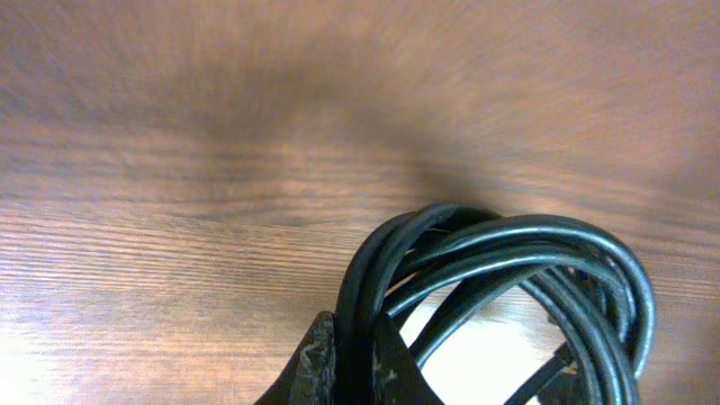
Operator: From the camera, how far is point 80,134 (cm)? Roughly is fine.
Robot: Close to 15 centimetres.
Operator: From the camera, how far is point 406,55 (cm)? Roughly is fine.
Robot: Close to 18 centimetres.
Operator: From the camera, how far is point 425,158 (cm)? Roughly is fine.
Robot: Close to 19 centimetres.
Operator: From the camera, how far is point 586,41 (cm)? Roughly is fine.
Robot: Close to 21 centimetres.
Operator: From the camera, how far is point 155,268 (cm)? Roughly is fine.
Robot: Close to 16 centimetres.
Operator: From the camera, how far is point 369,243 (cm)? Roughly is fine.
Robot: Close to 10 centimetres.
